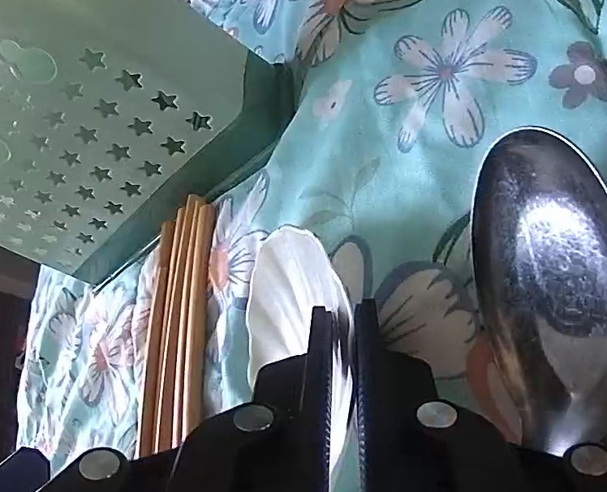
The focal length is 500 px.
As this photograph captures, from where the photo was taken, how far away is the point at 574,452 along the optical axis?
0.214ft

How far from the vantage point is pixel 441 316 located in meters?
0.113

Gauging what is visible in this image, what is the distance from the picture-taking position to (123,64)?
163 mm

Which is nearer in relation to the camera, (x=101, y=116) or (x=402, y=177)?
(x=402, y=177)

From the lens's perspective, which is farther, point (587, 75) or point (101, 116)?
point (101, 116)

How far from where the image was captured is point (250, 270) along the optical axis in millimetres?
167

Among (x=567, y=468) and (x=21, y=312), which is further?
(x=21, y=312)

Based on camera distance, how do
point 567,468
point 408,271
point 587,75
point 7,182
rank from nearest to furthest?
point 567,468
point 587,75
point 408,271
point 7,182

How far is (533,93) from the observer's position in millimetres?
103

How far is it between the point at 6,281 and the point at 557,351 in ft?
4.006

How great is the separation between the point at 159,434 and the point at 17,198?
13.9 cm

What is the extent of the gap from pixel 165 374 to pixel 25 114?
0.397 feet

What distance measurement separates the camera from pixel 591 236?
7.5cm

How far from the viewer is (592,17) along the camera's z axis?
0.092 metres

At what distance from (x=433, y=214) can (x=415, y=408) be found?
5.4 cm

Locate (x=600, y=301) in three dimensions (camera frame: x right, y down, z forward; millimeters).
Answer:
(52, 11, 77)

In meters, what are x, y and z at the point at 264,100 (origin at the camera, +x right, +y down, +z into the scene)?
(-0.017, -0.060, 0.198)

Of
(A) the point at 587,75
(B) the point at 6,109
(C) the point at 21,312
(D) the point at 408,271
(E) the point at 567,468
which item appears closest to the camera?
(E) the point at 567,468

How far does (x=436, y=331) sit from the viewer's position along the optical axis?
0.114m

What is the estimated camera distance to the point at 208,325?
0.617 feet

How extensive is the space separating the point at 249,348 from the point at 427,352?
5.9cm

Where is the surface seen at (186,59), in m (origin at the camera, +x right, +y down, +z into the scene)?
(-0.045, -0.069, 0.174)

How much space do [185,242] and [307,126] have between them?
3.06 inches
